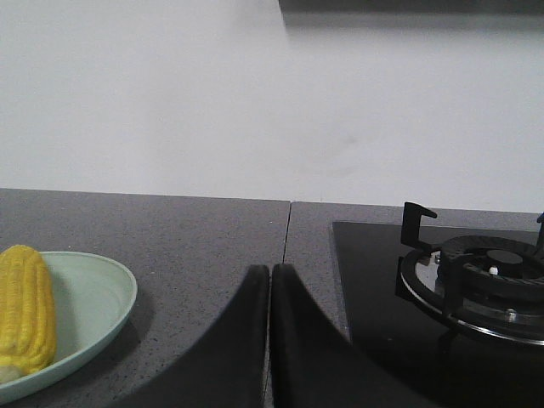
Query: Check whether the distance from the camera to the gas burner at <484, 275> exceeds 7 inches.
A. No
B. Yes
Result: B
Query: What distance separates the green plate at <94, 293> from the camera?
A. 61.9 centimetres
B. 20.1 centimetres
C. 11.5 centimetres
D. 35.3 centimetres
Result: D
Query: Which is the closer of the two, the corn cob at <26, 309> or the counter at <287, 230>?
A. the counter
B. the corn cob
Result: B
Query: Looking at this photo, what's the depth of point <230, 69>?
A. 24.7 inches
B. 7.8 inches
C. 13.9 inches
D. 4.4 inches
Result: A
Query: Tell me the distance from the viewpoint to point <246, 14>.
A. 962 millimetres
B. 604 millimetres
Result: B
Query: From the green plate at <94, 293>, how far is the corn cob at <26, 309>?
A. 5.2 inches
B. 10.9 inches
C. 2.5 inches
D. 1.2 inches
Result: C
